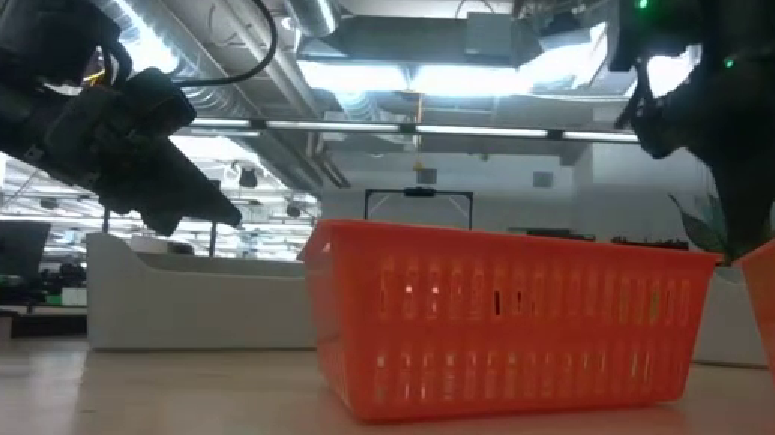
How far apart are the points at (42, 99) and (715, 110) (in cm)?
48.4
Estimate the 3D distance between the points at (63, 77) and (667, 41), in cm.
48.5
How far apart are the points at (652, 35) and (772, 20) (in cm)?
8.9
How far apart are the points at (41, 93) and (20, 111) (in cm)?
2.2
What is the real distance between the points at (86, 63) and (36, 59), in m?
0.033
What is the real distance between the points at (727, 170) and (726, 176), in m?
0.005
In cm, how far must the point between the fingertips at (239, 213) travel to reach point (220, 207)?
1.6
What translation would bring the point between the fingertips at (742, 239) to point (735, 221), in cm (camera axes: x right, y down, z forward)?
-1.4, -1.3, -1.5
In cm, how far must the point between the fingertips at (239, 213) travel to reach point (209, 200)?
2.5
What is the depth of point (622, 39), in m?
0.398
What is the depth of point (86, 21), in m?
0.380
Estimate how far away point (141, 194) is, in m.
0.369
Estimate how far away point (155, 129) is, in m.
0.417
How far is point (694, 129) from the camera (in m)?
0.424
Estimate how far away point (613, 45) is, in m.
0.411
